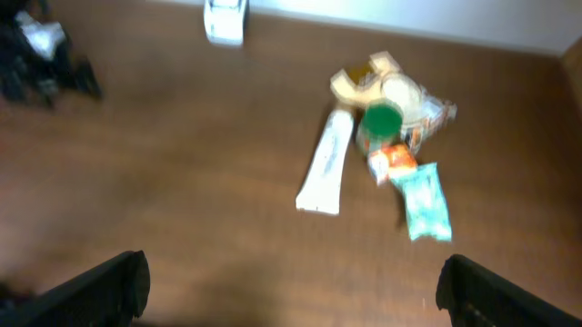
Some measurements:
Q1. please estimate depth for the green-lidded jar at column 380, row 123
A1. 50.6 cm

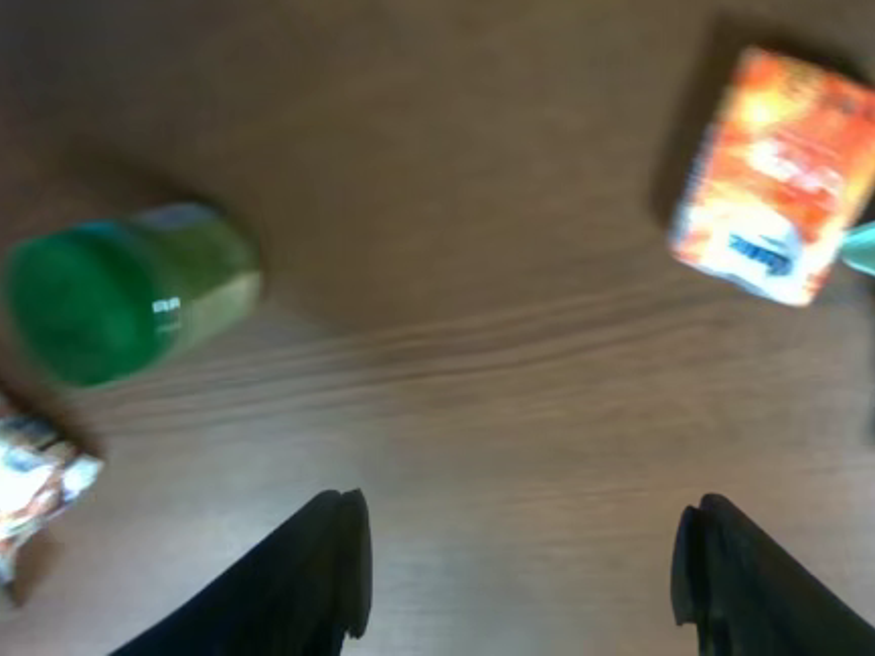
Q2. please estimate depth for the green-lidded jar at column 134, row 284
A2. 26.7 cm

